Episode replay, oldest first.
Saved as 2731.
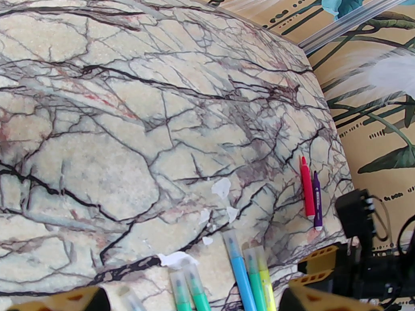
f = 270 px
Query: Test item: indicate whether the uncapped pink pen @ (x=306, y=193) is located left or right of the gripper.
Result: right
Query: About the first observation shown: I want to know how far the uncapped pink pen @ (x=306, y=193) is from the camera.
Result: 0.463m
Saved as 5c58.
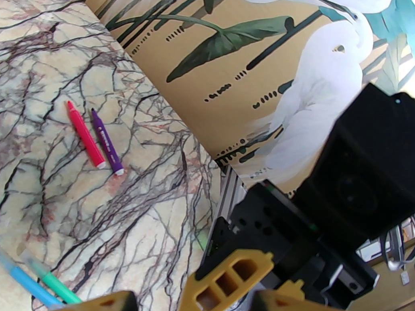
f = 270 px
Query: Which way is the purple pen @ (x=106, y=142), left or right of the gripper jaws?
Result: left
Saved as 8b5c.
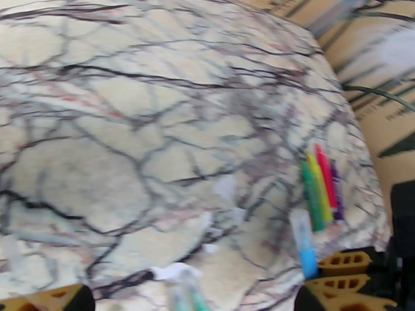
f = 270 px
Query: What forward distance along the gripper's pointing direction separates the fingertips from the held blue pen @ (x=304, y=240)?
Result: 0.093m
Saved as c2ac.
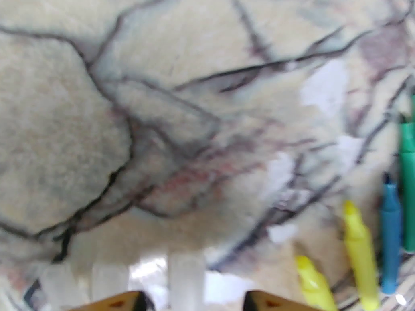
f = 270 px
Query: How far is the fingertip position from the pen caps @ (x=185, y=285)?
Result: 0.024m
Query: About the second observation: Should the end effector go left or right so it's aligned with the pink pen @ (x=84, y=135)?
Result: left
